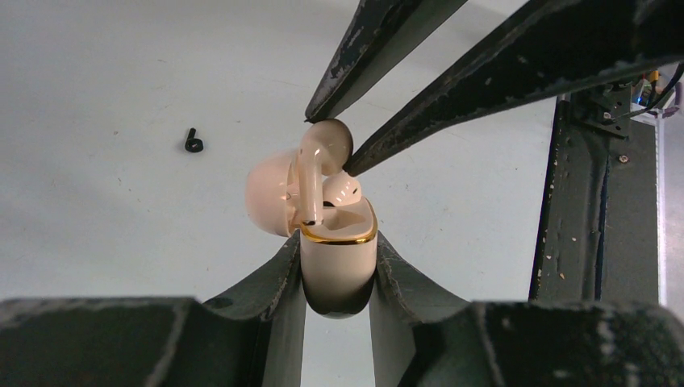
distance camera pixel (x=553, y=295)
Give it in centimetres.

33.5 cm

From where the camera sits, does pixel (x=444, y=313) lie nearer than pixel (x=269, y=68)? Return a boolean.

True

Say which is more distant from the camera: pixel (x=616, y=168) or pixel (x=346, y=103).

Pixel (x=616, y=168)

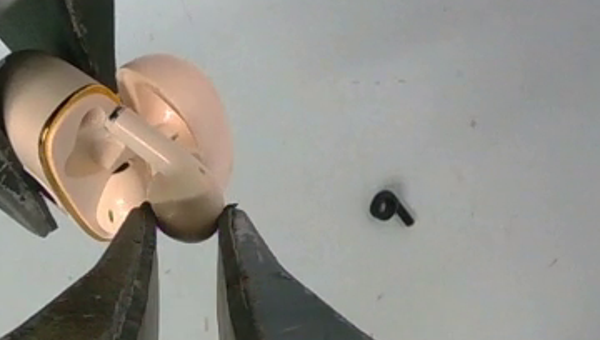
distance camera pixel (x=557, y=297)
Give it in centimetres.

49.2 cm

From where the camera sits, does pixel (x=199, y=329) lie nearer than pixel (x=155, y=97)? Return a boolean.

False

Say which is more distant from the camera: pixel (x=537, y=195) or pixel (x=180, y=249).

Pixel (x=537, y=195)

